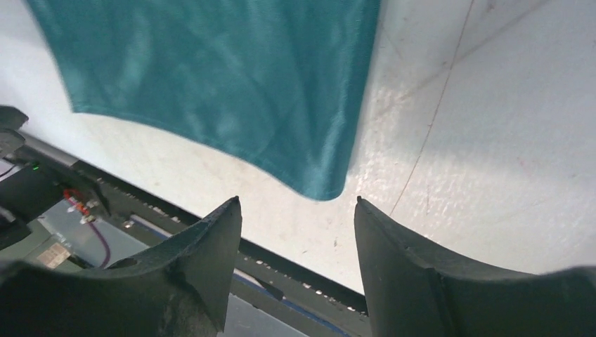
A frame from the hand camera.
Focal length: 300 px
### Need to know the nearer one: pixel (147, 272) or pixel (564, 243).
pixel (147, 272)

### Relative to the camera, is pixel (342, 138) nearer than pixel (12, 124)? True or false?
true

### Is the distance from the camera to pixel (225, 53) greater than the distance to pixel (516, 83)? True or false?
true

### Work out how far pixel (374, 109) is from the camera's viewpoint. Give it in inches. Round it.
6

